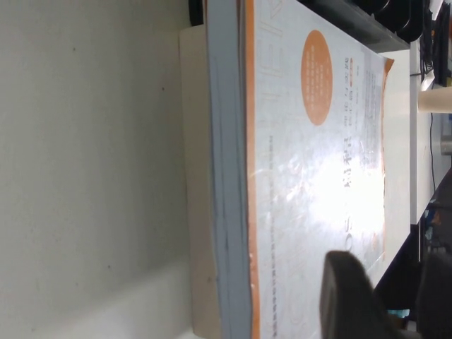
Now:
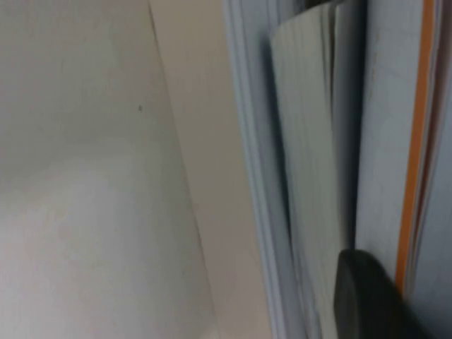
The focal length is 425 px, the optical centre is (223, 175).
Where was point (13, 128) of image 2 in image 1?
[98, 82]
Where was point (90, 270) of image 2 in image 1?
[120, 178]
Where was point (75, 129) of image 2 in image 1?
[128, 95]
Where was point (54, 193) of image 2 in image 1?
[110, 125]
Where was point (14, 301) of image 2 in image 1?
[79, 170]
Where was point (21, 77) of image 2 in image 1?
[107, 58]
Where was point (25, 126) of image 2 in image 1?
[104, 83]
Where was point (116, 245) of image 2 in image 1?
[137, 171]
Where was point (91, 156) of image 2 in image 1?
[133, 114]
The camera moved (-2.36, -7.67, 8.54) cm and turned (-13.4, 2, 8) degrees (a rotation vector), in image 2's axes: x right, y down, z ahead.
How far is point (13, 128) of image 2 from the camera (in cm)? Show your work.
Same point in image 1: (98, 82)
Lens distortion: small
Without the rotation = (98, 82) rotated by (13.4, -2, -8) degrees = (51, -9)
Disparity in y = -9 - 128 = -137 px
Pixels from centre = -9 - 175 = -184 px
Depth = (focal length · move down - pixels from centre · move ahead) / disparity = (425 · (-7.67) - (-184) · 8.54) / (-137) = (-3259.75 - (-1571.36)) / (-137) = -1688.39 / (-137) = 12.3 cm
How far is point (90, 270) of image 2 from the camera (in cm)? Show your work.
Same point in image 1: (120, 178)
Lens distortion: small
Without the rotation = (120, 178) rotated by (13.4, -2, -8) degrees = (96, 93)
Disparity in y = 93 - 270 = -177 px
Pixels from centre = 93 - 175 = -82 px
Depth = (focal length · move down - pixels from centre · move ahead) / disparity = (425 · (-7.67) - (-82) · 8.54) / (-177) = (-3259.75 - (-700.28)) / (-177) = -2559.47 / (-177) = 14.5 cm
